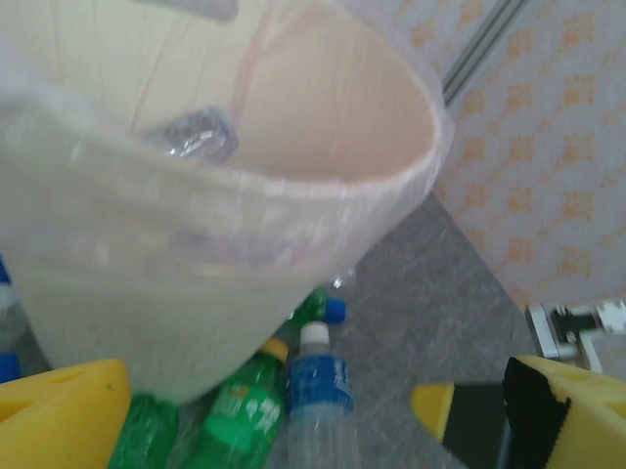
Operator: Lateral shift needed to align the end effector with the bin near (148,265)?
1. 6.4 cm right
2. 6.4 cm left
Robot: 2. 6.4 cm left
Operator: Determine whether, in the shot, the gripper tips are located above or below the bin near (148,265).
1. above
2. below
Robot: 2. below
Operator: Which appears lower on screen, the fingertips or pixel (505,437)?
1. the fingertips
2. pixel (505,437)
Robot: 2. pixel (505,437)
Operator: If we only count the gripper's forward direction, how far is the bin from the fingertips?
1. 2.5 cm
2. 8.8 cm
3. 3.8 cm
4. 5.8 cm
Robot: 4. 5.8 cm
